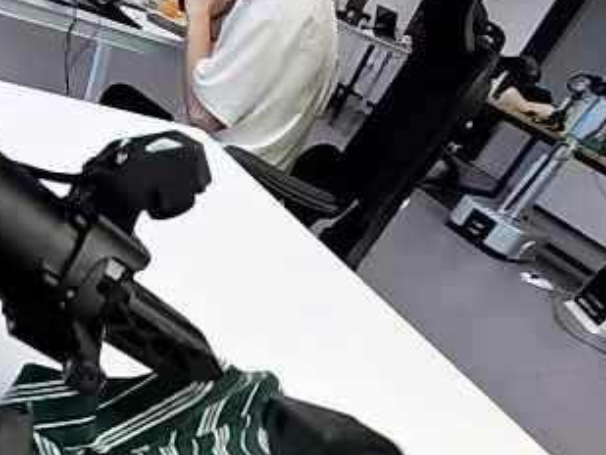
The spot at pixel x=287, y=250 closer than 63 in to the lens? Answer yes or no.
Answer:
Yes
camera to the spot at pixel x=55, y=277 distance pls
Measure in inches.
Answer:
9.0 in
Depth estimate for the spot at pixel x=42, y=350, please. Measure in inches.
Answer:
9.5 in
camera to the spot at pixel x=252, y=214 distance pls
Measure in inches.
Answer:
27.8 in
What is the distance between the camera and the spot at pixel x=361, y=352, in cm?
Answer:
53.9 cm
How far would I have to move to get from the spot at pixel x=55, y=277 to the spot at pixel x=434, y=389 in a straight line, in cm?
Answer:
39.9 cm
